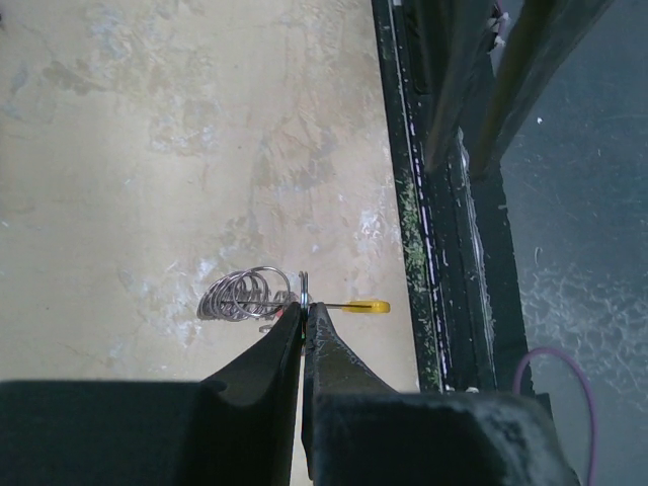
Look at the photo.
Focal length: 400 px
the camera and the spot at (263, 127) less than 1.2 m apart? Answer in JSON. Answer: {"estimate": true}
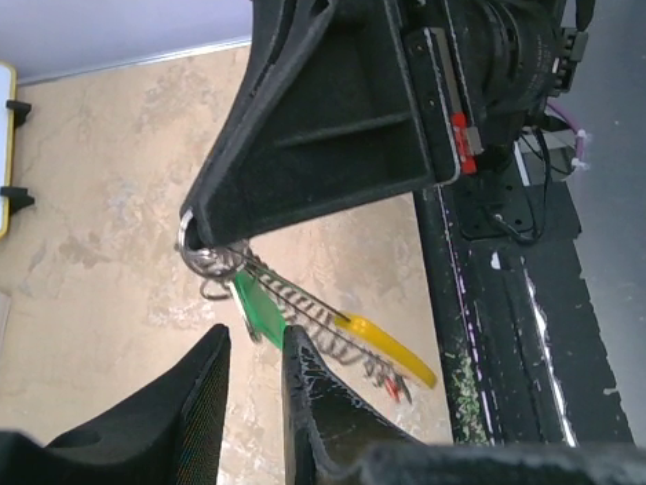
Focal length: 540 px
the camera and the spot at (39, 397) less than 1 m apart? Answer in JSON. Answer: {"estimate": true}
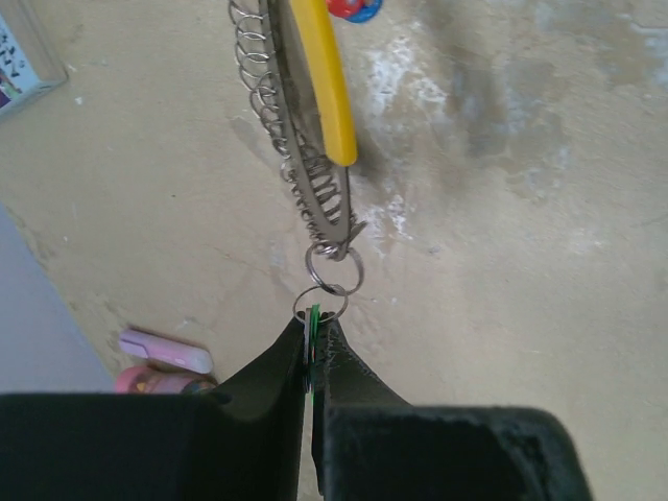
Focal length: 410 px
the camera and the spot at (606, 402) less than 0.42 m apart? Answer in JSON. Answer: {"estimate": true}
